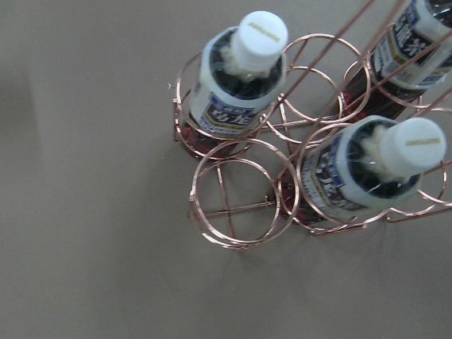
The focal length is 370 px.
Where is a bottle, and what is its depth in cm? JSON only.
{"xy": [242, 67], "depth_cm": 22.7}
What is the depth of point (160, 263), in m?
0.39
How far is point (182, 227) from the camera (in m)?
0.40
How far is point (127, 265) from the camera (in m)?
0.38
